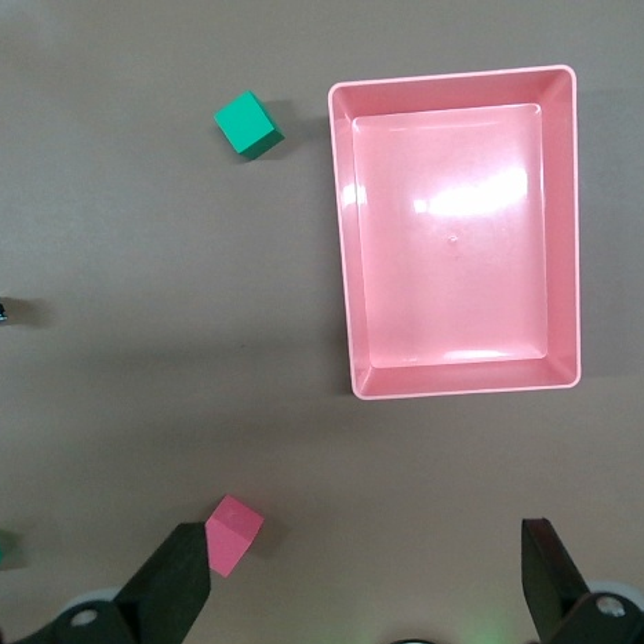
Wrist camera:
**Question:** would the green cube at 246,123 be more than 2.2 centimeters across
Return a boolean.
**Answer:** true

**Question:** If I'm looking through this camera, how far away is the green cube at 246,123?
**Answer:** Estimated at 57.3 centimeters.

